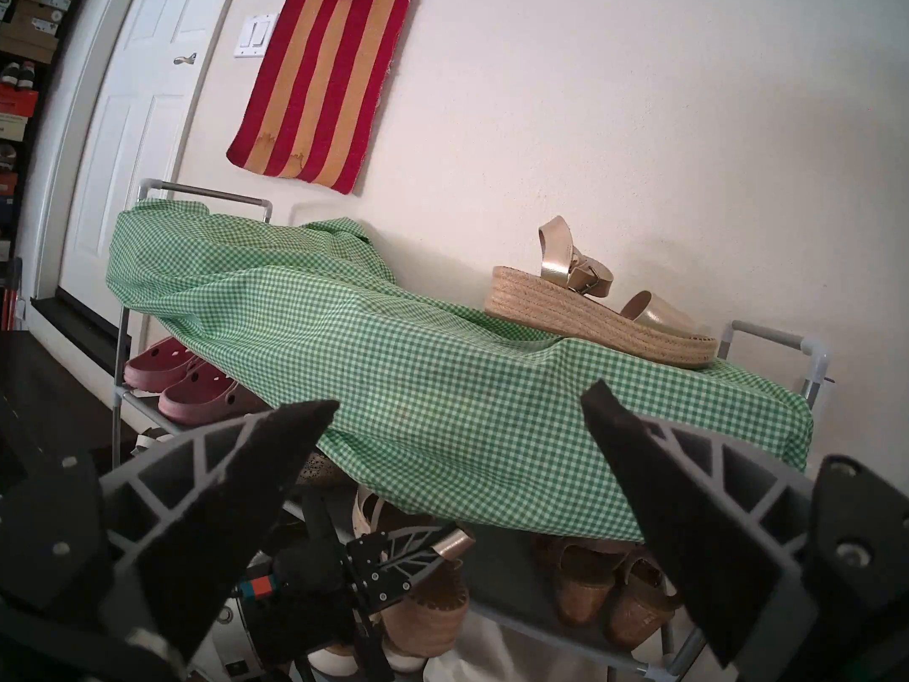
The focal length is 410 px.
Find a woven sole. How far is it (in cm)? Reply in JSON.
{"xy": [524, 299], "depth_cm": 42.5}
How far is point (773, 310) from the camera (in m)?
0.550
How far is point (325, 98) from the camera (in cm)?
82.4
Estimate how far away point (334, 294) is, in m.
0.401
